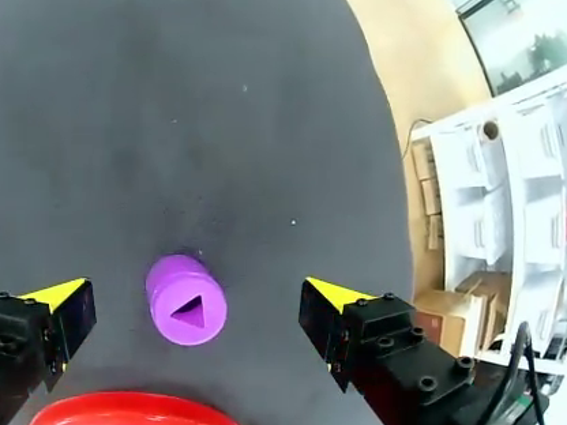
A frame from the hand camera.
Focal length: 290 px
For the point at <376, 338> versus the purple cylinder @ <188, 303>, the deeper object is the purple cylinder @ <188, 303>.
The point at <179, 373> sits 5.9 inches from the camera.
The depth of the point at <349, 42> is 8.4 inches.
The point at <117, 421> appears at a camera distance of 4.5 inches.
The point at <349, 42> and the point at <109, 221> are 9.0 inches apart.
The point at <390, 209> has a depth from the camera of 8.6 inches.
Between the point at <290, 18> and the point at <109, 221>, the greater distance from the camera belongs to the point at <290, 18>.
The point at <179, 373> and the purple cylinder @ <188, 303> are 3.0 inches apart.
